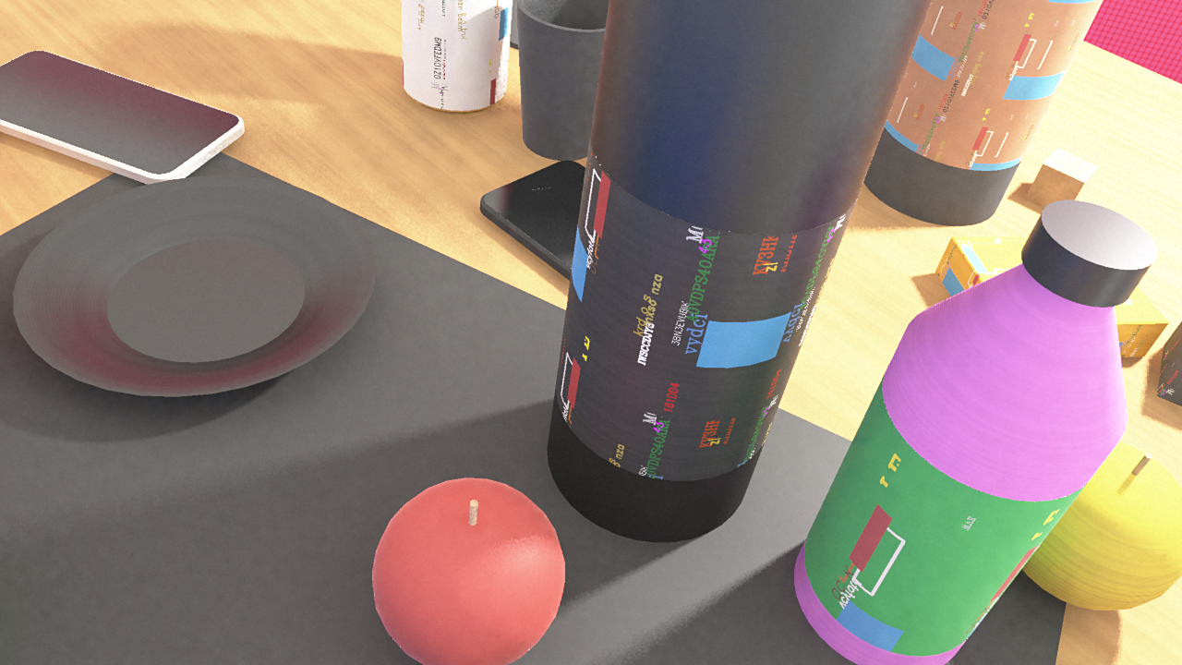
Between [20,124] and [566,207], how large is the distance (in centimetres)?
30.0

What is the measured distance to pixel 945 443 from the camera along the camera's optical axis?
276 millimetres

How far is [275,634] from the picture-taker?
1.090 ft

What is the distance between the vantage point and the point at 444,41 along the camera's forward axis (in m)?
0.558

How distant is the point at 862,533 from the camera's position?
1.045ft

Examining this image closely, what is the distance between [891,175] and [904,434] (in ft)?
1.045

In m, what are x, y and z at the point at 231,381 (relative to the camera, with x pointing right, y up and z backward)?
(-0.147, -0.020, -0.390)

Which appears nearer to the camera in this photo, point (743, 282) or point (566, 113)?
point (743, 282)

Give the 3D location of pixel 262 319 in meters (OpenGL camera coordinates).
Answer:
(-0.151, 0.006, -0.438)

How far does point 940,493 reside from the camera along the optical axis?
28.6cm

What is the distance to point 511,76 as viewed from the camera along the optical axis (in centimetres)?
63.9

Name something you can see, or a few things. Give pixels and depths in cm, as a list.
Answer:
- plate (194, 285): 44.8 cm
- bottle (975, 444): 26.9 cm

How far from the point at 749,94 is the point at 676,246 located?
0.054m

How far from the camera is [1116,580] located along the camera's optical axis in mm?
345

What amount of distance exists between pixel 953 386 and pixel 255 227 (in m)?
0.348

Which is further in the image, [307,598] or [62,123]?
[62,123]

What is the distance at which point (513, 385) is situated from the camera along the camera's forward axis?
17.01 inches

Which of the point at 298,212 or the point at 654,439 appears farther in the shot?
the point at 298,212
